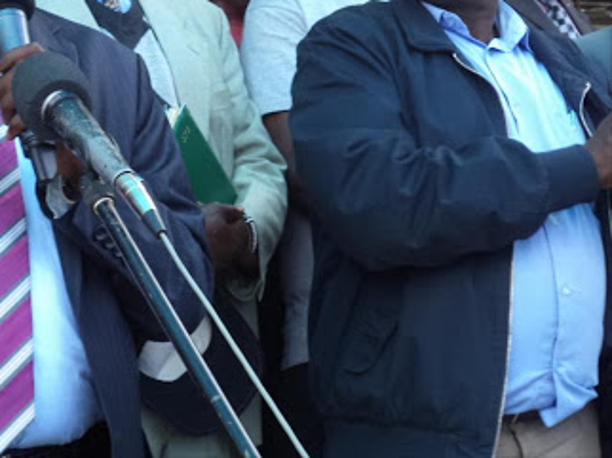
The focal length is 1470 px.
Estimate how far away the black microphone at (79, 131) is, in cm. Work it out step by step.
Edges: (50, 52), (157, 235)
Physical span across the view ≈ 30.7 cm
Apparent span = √((157 − 50)² + (235 − 52)²) = 212 px
Depth = focal length × physical span ÷ apparent span = 1470 × 30.7 ÷ 212 = 212.9 cm
